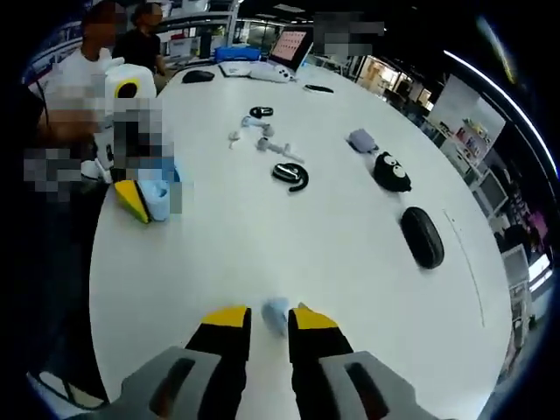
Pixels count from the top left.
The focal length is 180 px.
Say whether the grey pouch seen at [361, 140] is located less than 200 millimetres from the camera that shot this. Nope
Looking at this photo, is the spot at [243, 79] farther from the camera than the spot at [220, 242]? Yep
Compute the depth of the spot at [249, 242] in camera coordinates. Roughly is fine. Roughly 159 millimetres
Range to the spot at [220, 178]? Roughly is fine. Roughly 193 millimetres
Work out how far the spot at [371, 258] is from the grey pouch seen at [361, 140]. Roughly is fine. Roughly 218 millimetres
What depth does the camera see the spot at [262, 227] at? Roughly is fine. Roughly 170 millimetres
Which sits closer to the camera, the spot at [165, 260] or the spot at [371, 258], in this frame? The spot at [165, 260]
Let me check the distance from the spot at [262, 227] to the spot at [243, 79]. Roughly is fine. Roughly 542 millimetres
